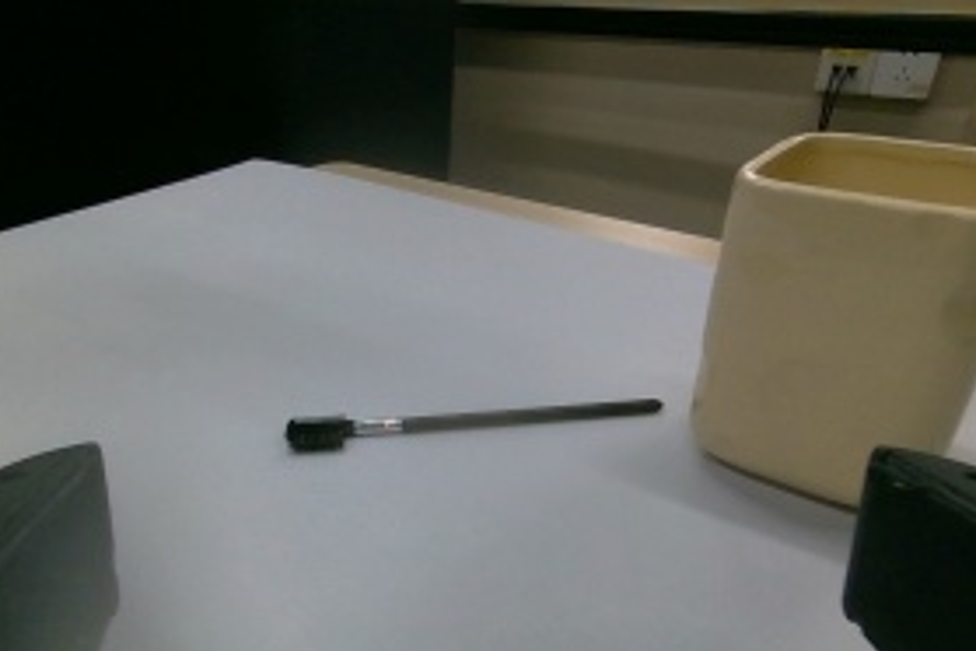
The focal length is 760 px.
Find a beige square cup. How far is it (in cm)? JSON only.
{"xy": [879, 222], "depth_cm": 21.8}
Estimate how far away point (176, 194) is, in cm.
64.4
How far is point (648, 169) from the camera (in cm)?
153.8
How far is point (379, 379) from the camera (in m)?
0.36
